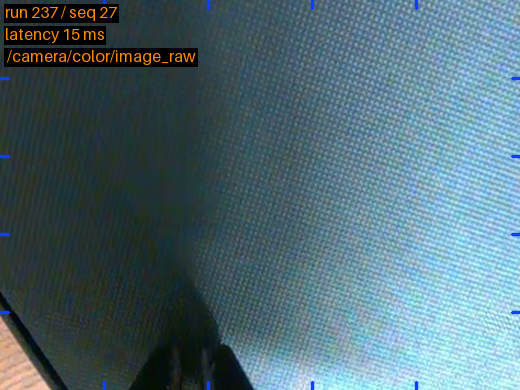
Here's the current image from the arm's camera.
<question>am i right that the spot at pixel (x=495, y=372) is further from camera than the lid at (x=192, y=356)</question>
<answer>yes</answer>
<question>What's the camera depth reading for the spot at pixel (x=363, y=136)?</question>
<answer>0.096 metres, roughly.</answer>
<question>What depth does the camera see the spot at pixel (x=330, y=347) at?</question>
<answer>Looks like 0.105 metres.</answer>
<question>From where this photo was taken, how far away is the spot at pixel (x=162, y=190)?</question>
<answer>Roughly 0.089 metres.</answer>
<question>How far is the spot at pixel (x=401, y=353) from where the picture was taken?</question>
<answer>That's 0.110 metres.</answer>
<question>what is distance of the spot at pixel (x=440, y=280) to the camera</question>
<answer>0.107 metres, roughly.</answer>
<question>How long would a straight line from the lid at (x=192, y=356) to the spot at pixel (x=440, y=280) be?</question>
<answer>Close to 0.054 metres.</answer>
